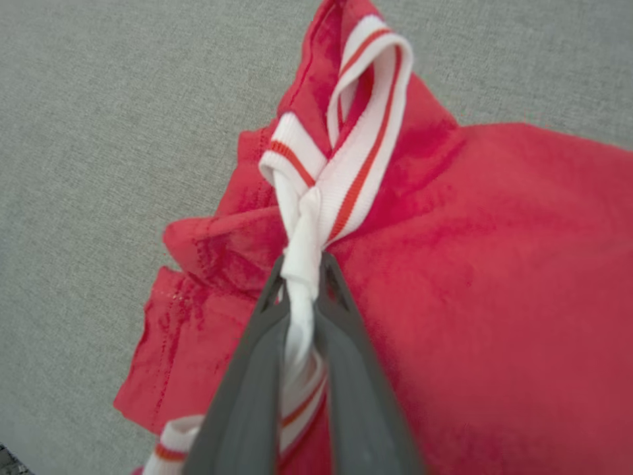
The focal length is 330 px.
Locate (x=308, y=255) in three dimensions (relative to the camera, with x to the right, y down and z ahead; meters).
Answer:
(-0.002, 0.005, 0.089)

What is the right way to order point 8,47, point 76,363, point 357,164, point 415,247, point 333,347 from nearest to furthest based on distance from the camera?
point 333,347
point 357,164
point 415,247
point 76,363
point 8,47

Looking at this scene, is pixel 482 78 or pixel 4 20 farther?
pixel 4 20

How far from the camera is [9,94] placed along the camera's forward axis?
0.206 meters

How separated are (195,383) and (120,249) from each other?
84mm

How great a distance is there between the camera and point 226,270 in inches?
4.83

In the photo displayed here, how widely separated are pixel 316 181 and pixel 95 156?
0.154 metres

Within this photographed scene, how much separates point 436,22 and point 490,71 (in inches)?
1.59

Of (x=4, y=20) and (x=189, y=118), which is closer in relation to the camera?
(x=189, y=118)

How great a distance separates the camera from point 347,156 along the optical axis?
0.325ft

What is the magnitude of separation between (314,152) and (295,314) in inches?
1.96

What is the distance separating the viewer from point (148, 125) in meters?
0.178

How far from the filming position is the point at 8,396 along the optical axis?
0.549 feet

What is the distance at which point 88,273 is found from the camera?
0.544 ft

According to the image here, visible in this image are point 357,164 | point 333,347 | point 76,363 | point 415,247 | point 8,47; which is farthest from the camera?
point 8,47

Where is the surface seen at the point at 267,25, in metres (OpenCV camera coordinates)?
(-0.028, -0.124, 0.186)

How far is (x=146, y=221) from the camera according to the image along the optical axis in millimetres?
165

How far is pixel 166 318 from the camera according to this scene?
0.134m

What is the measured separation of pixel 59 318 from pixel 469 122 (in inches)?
9.15

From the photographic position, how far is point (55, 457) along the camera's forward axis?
15.7 cm

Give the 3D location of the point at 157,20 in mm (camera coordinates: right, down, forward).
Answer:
(-103, -141, 200)

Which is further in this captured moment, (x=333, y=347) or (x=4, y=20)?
(x=4, y=20)
